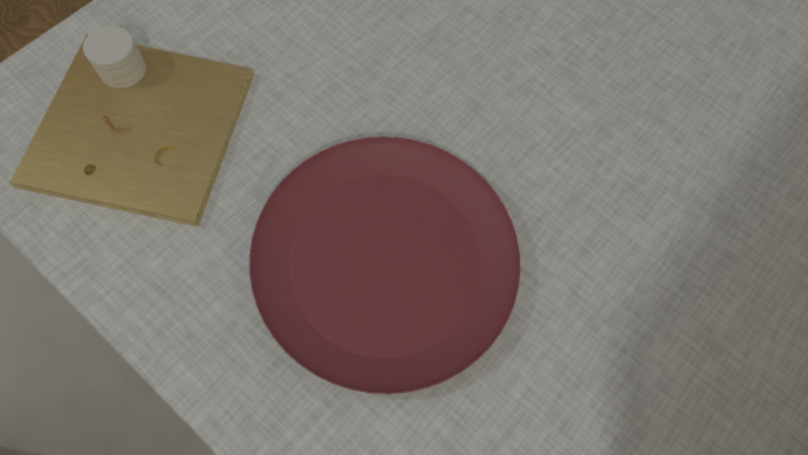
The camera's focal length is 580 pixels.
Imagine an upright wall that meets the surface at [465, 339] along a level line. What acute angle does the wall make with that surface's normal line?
24°
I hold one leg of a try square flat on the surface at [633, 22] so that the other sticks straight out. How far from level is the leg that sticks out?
90°
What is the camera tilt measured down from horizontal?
68°
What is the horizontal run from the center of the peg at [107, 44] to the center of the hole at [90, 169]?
4 inches
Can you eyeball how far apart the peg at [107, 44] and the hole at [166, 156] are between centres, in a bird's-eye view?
4 inches
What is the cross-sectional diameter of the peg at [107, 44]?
2 inches
